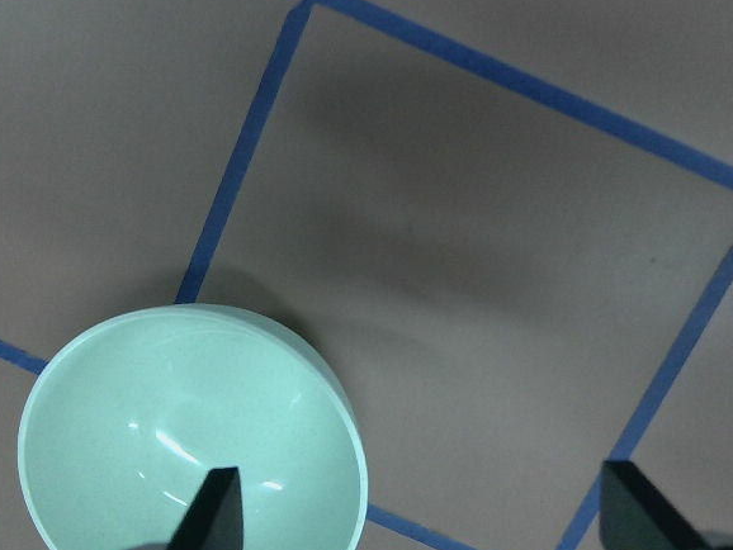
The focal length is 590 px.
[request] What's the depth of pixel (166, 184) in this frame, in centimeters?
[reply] Its depth is about 28.8cm.
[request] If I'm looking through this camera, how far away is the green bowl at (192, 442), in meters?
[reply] I'd estimate 0.302m.
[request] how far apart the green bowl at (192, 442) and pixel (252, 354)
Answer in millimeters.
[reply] Straight line: 58mm.
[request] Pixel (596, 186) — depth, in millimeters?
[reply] Somewhere near 272mm.
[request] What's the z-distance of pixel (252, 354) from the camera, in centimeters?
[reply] Looks like 29.1cm.
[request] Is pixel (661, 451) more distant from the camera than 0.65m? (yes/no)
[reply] no
